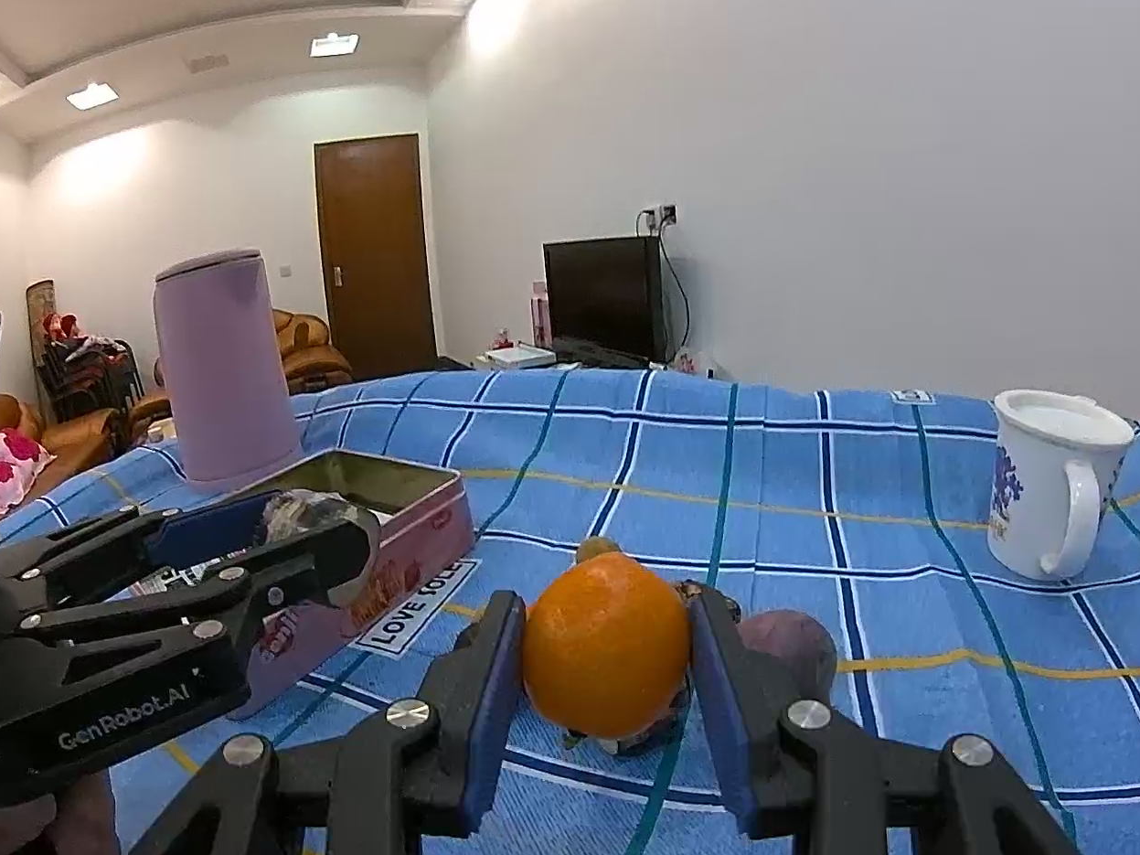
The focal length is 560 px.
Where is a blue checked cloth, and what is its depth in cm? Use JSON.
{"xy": [857, 486], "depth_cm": 37.7}
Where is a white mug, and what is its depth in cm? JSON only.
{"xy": [1060, 448], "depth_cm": 23.0}
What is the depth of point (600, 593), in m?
0.113
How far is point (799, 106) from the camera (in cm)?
125.1
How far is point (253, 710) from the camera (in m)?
0.206
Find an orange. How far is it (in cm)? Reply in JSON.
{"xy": [608, 638], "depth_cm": 10.6}
